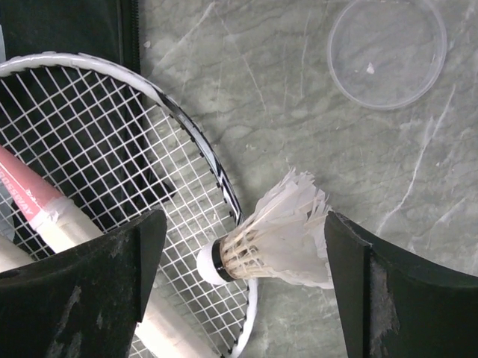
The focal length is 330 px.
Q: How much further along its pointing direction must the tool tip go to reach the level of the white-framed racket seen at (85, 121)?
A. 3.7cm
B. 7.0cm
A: B
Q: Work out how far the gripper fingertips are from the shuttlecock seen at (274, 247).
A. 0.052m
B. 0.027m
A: B
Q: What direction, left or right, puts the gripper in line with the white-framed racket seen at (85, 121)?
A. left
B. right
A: A
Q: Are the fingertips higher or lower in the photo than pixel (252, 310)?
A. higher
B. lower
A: A
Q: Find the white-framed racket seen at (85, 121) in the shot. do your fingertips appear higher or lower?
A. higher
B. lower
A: B
